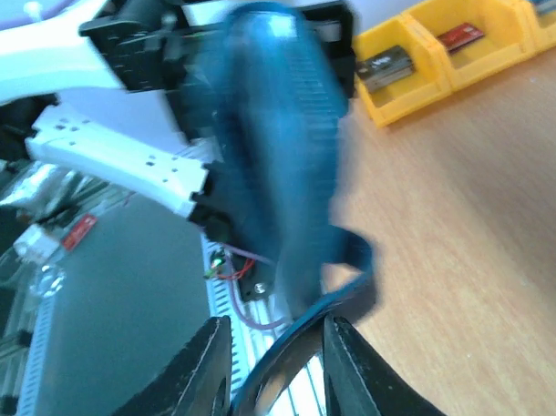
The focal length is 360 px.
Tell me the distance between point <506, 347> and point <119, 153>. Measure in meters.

0.463 meters.

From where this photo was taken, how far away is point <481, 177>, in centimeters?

46.8 centimeters.

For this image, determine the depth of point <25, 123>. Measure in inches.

15.1 inches.

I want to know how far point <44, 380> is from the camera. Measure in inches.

23.1 inches.

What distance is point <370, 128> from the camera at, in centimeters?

59.7 centimeters.

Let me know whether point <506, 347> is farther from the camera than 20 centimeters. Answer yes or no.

Yes.

